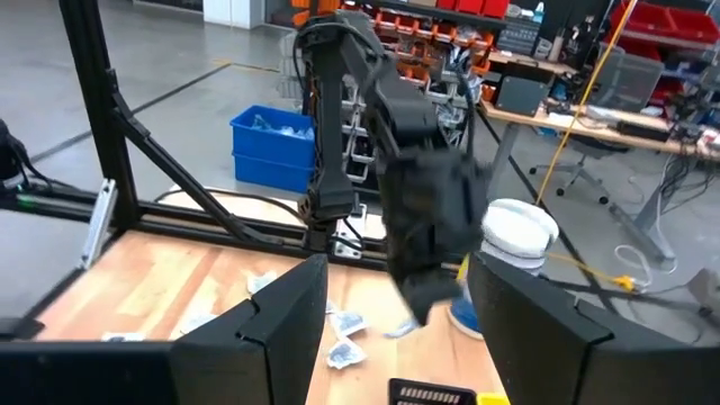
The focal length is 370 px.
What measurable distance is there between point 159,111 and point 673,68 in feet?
19.130

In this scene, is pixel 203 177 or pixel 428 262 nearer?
pixel 428 262

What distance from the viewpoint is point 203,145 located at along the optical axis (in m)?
2.737

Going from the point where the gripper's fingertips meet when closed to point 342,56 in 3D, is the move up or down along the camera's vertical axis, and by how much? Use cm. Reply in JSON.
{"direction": "up", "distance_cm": 23.9}

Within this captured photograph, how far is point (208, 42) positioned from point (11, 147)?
5.290 metres

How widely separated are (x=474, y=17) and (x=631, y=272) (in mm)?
1964

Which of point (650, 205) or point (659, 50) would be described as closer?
point (650, 205)

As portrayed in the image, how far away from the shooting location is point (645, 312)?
2091 millimetres

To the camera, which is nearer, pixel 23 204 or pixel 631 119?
pixel 23 204

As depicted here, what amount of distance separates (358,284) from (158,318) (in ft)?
1.067

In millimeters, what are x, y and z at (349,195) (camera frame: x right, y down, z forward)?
(-21, -16, 625)

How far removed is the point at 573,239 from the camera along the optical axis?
2.705m

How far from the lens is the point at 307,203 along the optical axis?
64.5cm

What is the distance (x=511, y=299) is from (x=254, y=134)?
7.781 feet

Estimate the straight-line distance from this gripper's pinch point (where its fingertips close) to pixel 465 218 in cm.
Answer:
25.4

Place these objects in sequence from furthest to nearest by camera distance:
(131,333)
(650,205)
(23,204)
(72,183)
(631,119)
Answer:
(650,205) → (631,119) → (72,183) → (23,204) → (131,333)

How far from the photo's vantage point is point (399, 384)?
455mm

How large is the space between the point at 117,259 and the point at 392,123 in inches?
21.33

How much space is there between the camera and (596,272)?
2.355 m

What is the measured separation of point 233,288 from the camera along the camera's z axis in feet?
1.990

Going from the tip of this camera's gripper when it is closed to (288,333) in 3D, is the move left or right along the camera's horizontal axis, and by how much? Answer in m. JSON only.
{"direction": "left", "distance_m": 0.024}

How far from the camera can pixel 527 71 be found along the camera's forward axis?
2.123 m

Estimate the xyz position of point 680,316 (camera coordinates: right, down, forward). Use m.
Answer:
(1.867, 0.657, 2.108)

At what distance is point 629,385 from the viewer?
50 mm

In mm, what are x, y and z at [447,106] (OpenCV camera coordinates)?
(533, -610, 2255)

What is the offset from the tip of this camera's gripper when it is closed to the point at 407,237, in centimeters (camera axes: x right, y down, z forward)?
(3.9, 1.7, 27.6)

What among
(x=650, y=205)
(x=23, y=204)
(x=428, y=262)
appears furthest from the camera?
(x=650, y=205)
